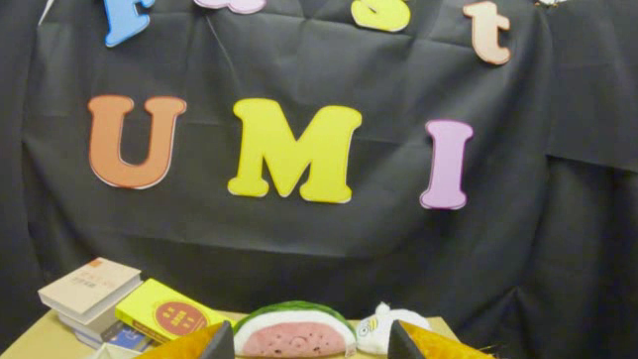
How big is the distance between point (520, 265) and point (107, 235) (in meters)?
1.383

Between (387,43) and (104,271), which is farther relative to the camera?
(387,43)

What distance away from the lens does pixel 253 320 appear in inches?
24.03

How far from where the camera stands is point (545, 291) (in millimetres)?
838

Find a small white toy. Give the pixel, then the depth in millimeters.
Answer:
(380, 325), 648 millimeters

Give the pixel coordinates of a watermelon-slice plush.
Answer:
[293,331]

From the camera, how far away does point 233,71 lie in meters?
0.818

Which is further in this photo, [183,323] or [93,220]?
[93,220]

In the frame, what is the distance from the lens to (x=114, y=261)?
81.7 cm

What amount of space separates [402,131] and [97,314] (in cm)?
94.4

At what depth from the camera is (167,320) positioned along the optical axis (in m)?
0.586

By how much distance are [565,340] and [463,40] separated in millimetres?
1193

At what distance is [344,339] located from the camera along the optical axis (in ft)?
2.081

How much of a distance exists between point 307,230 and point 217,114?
439mm

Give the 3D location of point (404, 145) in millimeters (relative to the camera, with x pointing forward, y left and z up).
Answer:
(873, -240, 111)

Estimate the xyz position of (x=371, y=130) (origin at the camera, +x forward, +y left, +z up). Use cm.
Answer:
(86.3, -14.2, 15.5)

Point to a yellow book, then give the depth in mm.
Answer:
(164, 313), 603 mm

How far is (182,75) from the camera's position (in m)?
0.809

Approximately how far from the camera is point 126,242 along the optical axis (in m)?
0.818
